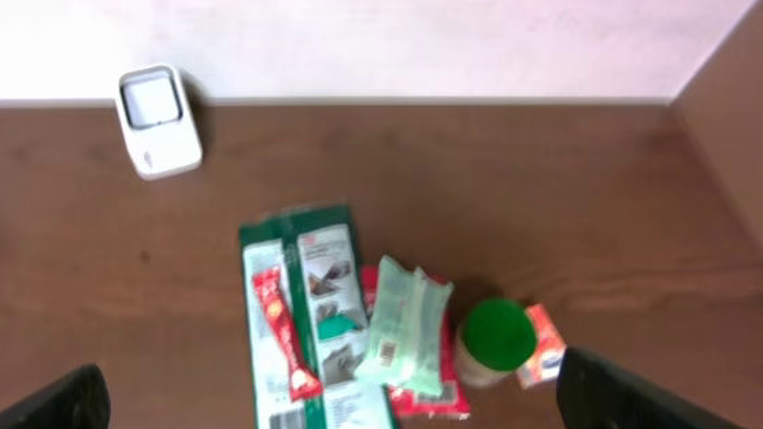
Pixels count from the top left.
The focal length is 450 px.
Along the gripper's pointing direction, would the red snack stick at column 306, row 387 lie beyond a 17cm advance? Write 1 for yes and 0 for no. Answer: 1
How much more forward travel do the fingers need to be level with the green-lidded jar? (Unit: cm) Answer: 26.1
With respect to the gripper, is the red snack stick at column 306, row 387 located on the left or on the right? Answer: left
Relative to my gripper, is the green-lidded jar on the left or the right? Answer: right
